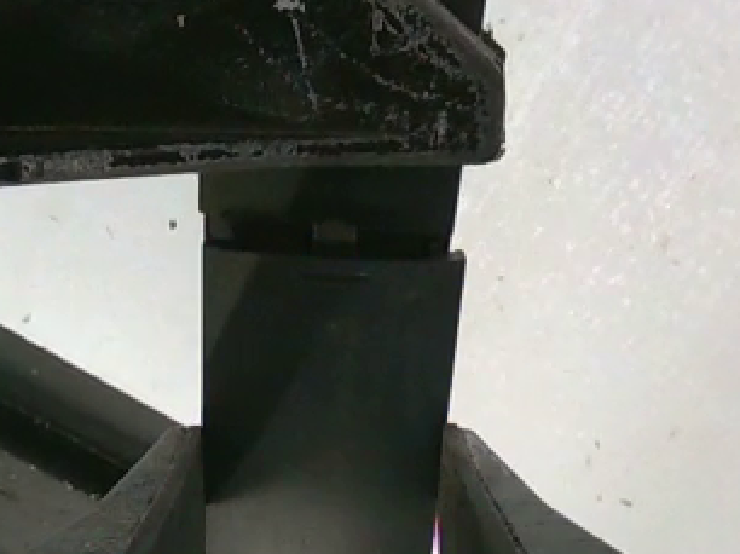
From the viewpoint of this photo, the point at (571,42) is 27.2 centimetres away.
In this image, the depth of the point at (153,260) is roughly 29.6 centimetres.
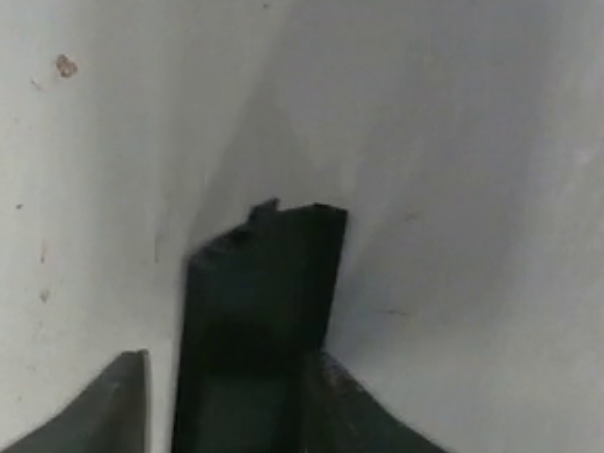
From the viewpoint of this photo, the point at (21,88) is 15.0 centimetres away.
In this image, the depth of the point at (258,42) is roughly 13.7 centimetres.
